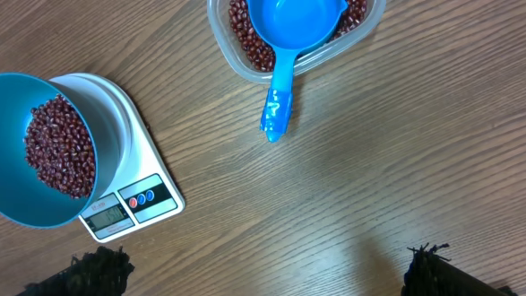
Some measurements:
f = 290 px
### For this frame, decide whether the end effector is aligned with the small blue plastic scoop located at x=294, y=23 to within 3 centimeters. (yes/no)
no

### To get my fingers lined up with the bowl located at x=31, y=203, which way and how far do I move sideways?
left: 28.7 centimeters

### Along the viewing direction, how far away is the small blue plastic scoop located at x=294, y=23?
29.7 centimeters

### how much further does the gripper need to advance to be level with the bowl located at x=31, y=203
22.0 centimeters

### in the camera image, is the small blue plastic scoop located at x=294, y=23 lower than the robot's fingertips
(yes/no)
no

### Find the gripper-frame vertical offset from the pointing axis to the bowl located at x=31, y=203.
down: 12.0 centimeters

